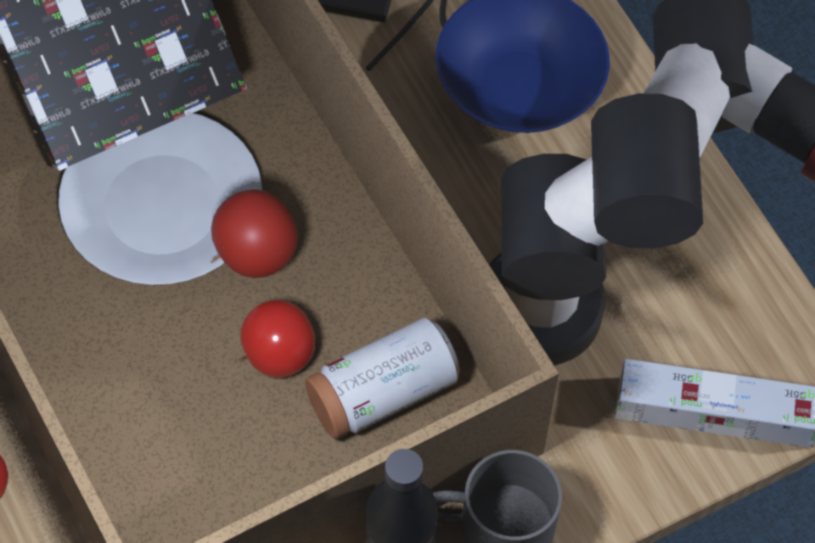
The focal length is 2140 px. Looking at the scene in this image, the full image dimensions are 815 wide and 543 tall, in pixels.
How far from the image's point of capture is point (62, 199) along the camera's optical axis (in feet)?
6.73

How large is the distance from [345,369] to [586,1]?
0.52 metres

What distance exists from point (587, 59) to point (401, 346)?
1.293 ft

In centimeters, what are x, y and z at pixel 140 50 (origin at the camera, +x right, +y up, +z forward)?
(-25.2, 20.8, 202.1)

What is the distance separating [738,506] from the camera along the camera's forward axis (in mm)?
2767

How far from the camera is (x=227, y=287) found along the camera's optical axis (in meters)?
2.04

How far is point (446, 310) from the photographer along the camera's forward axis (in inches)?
79.14

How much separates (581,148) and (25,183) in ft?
1.79

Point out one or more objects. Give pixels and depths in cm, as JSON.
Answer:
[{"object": "bottle", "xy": [401, 503], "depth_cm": 173.4}, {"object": "mug", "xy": [507, 501], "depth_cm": 193.7}]

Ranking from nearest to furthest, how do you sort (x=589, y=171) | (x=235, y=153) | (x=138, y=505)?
(x=589, y=171), (x=138, y=505), (x=235, y=153)

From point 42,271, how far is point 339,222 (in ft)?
0.94

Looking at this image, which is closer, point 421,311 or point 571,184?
point 571,184

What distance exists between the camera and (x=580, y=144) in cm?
212.2

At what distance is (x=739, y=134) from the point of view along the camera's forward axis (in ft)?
9.96

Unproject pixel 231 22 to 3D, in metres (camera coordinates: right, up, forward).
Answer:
(-0.179, 0.253, 2.179)

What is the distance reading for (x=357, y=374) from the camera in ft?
6.30

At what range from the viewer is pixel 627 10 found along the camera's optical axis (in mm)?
3133

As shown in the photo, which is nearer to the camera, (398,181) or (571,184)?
(571,184)
